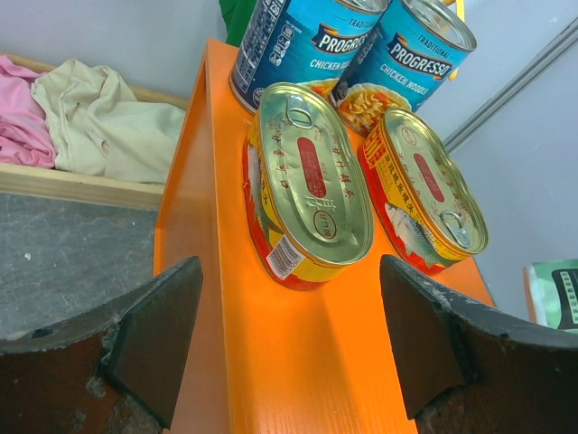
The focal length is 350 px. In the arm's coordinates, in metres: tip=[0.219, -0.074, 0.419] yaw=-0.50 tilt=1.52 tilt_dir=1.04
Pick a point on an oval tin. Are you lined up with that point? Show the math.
Oval tin: pixel (312, 228)
Where the gripper would land if lowered straight down: (241, 312)
Gap right in the image: about 0.025 m
Gap up in the image: about 0.038 m
Image right, in the arm's axes = (cos(yaw), sin(yaw)) = (cos(-0.50), sin(-0.50)) = (0.878, -0.479)
Image up, in the arm's axes = (-sin(yaw), cos(yaw)) = (0.479, 0.878)
Move = gap right * image right + gap up * image up = 0.025 * (0.878, -0.479) + 0.038 * (0.479, 0.878) = (0.040, 0.021) m
New position = tip + move = (0.219, -0.074) + (0.040, 0.021) = (0.259, -0.053) m
Distance to move = sqrt(0.040^2 + 0.021^2) = 0.045 m
Lined up (within 0.02 m)? 0.045 >= 0.02, so no
